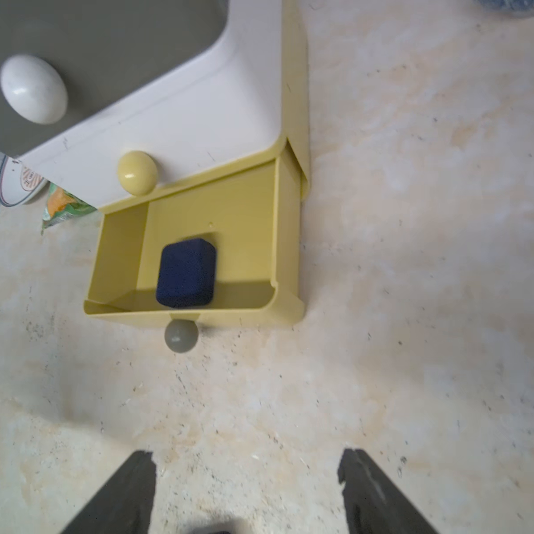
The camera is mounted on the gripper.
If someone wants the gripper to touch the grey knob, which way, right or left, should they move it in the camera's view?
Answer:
Left
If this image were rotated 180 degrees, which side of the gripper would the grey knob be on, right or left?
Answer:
Right
